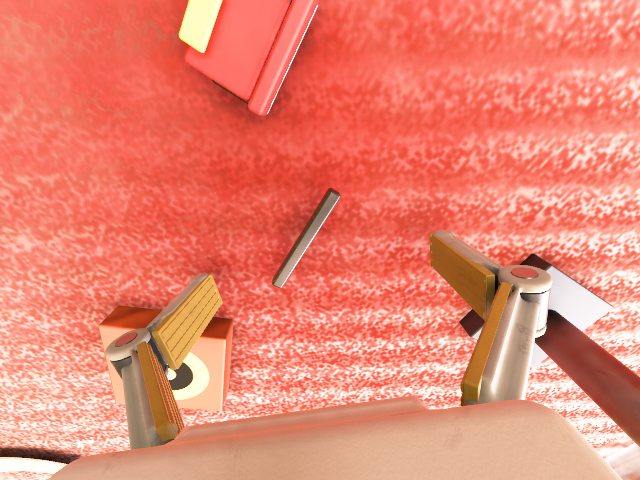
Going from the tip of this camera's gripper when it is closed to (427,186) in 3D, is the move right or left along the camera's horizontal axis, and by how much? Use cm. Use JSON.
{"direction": "right", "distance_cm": 7.1}

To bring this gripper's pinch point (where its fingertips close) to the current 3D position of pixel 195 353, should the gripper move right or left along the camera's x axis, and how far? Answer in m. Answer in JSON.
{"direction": "left", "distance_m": 0.096}

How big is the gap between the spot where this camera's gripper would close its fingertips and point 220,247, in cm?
7.4

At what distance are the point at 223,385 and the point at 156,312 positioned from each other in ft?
0.271

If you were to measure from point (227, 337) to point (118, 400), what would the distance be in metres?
0.120

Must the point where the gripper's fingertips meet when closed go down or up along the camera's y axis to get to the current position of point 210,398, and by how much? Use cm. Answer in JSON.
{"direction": "down", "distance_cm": 11.8}

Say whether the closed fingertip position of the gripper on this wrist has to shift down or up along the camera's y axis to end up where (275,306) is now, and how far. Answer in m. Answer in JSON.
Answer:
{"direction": "down", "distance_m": 0.035}

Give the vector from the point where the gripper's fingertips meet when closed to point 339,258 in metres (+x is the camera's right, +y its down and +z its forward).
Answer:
(0.014, -0.006, 0.019)

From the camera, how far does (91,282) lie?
0.191m

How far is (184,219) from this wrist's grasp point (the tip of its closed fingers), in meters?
0.098

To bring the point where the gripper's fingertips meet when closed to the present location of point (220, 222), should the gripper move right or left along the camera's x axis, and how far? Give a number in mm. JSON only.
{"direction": "left", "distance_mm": 68}

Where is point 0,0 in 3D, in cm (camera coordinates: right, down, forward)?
(-15.3, -11.4, 12.2)

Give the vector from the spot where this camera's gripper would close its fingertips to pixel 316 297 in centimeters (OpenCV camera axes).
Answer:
(-0.3, 2.7, 3.4)

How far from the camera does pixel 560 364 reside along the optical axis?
17.4 cm

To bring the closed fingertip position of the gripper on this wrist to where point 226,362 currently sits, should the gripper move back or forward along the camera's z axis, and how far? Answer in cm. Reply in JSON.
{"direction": "forward", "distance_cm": 3.9}

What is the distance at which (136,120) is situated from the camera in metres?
0.146

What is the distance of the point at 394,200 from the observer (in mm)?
172

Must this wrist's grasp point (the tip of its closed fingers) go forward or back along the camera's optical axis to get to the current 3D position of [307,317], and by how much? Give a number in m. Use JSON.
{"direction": "forward", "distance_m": 0.042}

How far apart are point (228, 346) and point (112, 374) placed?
0.306 ft

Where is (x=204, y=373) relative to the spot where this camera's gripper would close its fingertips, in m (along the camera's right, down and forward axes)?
(-0.094, 0.089, 0.035)
